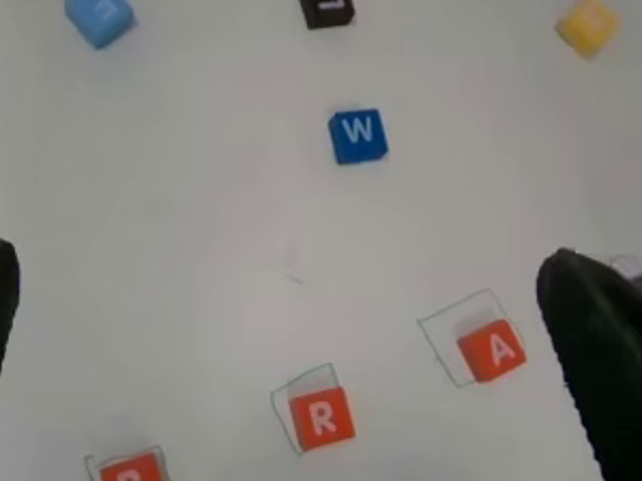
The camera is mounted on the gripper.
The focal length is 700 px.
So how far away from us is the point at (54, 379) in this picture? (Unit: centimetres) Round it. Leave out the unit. 36
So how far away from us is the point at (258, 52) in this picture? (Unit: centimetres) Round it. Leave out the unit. 46
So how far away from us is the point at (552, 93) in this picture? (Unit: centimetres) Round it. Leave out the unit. 53
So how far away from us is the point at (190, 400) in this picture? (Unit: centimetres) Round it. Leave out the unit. 38
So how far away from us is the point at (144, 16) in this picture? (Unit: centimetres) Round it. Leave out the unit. 44
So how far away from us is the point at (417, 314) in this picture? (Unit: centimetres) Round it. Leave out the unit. 44
